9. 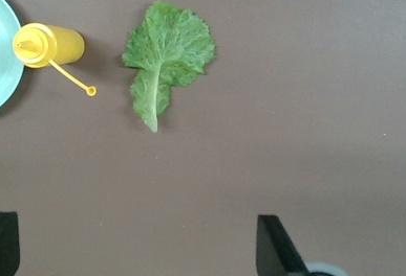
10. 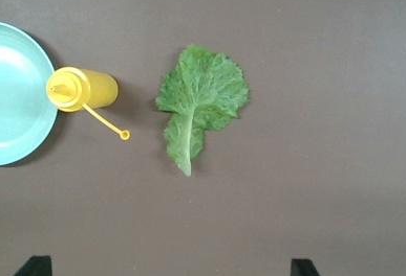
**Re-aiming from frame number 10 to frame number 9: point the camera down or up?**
Down.

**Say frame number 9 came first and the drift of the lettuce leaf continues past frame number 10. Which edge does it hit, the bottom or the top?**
The bottom.

